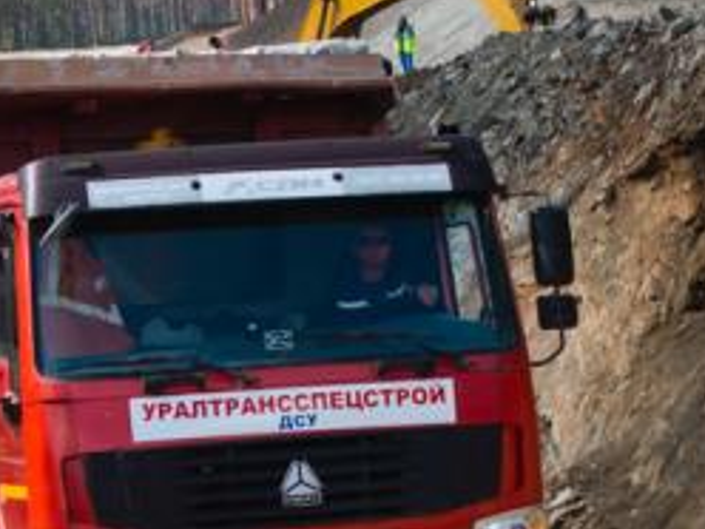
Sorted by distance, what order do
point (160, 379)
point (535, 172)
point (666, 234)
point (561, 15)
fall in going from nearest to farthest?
point (160, 379)
point (666, 234)
point (535, 172)
point (561, 15)

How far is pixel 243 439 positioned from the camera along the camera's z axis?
10.6m

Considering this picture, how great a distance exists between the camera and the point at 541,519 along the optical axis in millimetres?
11125

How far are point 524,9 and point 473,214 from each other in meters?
27.1

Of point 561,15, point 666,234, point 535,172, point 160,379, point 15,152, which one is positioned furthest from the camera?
point 561,15

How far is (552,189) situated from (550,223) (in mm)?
12029

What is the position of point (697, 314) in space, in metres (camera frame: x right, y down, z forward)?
(2.73, 0.39, 19.40)

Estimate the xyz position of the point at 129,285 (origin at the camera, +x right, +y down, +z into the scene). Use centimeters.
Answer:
(-101, 10, 1088)

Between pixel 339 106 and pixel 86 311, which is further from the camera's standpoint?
pixel 339 106

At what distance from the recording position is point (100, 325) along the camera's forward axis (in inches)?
426

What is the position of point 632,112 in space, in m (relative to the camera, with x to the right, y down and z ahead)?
(2.54, -1.38, 22.24)

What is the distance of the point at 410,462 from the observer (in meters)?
10.9

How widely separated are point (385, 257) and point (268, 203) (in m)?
0.61

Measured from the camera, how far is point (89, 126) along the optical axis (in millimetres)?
12993

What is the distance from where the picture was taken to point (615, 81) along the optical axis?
77.1ft

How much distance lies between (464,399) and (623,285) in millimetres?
9552

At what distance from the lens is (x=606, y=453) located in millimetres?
19174

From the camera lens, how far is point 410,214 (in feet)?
36.8

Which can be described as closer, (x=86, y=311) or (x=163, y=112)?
(x=86, y=311)

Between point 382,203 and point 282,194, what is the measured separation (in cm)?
50

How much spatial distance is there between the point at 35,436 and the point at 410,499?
1.71 meters

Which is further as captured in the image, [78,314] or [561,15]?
[561,15]

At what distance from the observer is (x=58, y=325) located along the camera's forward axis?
10808 mm
